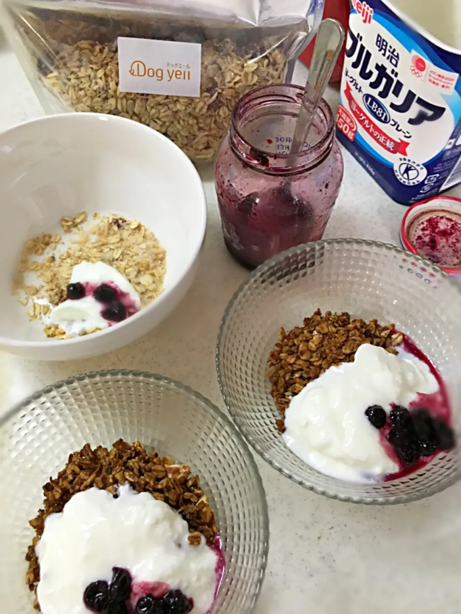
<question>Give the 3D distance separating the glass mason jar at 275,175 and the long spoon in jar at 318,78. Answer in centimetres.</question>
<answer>Best guess: 6.1 centimetres.</answer>
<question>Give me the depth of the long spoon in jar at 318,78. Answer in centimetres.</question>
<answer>Its depth is about 47.2 centimetres.</answer>
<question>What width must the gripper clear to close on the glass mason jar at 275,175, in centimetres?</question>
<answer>8.0 centimetres wide.</answer>
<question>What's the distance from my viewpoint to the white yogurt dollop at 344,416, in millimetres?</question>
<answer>464 millimetres, roughly.</answer>
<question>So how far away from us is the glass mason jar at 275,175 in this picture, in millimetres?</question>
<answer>Looks like 482 millimetres.</answer>
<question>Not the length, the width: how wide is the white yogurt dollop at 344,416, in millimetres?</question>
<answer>Just about 68 millimetres.</answer>
